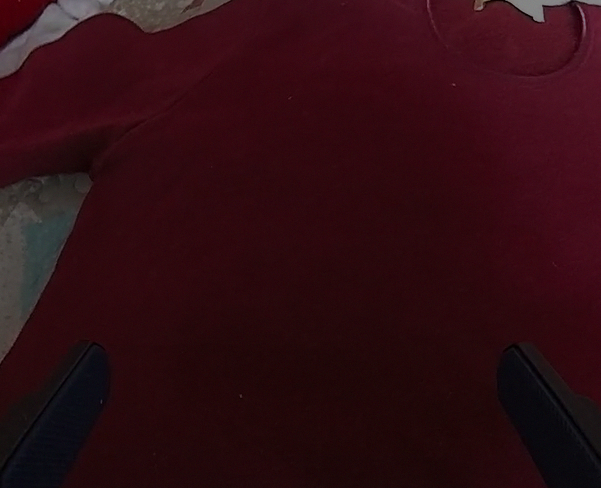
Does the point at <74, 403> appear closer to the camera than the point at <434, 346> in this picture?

yes

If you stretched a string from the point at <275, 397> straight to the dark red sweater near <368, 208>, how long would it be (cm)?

8.0

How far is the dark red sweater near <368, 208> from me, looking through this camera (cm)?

17.8

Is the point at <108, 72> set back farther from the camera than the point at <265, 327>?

yes

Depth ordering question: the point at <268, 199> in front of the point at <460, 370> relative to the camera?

no

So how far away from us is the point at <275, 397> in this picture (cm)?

14.3

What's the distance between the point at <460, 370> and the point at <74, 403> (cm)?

11.2

